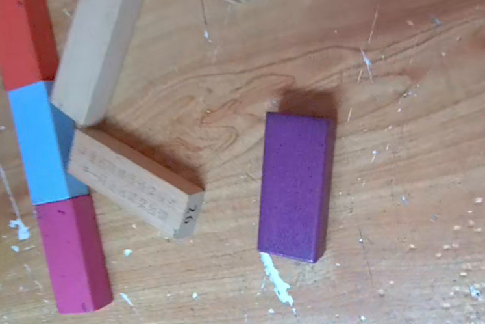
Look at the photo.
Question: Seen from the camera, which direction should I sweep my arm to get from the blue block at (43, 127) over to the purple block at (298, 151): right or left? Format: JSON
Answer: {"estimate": "right"}

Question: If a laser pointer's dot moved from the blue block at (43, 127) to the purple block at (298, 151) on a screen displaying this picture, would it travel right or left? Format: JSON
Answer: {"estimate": "right"}

